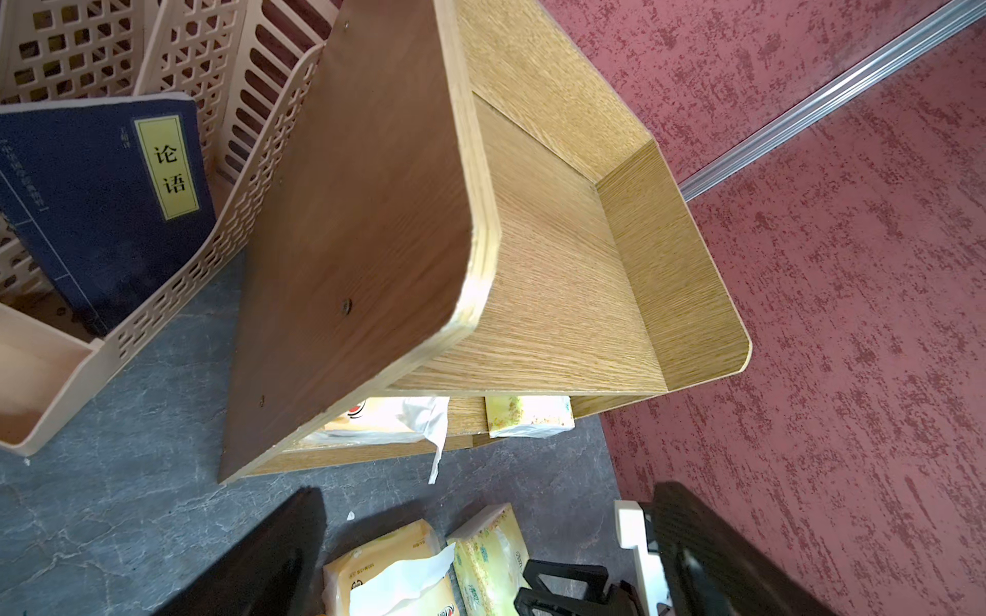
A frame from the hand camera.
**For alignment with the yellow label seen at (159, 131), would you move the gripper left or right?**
Left.

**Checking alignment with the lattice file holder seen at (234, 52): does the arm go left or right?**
Left.

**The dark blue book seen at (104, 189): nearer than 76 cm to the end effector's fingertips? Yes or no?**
Yes.

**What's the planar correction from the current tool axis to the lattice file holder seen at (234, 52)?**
Left: 24.4 cm, up: 14.1 cm.

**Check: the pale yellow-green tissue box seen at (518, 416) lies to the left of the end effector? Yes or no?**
No.

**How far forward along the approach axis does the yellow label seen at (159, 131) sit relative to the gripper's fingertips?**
~25.0 cm.

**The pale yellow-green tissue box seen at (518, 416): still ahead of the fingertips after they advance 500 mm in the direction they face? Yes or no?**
No.

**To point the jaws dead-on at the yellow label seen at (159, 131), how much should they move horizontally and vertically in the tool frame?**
Left: 27.0 cm, up: 7.9 cm.

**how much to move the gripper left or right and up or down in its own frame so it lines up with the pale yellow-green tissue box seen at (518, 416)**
Right: 2.8 cm, down: 15.2 cm.

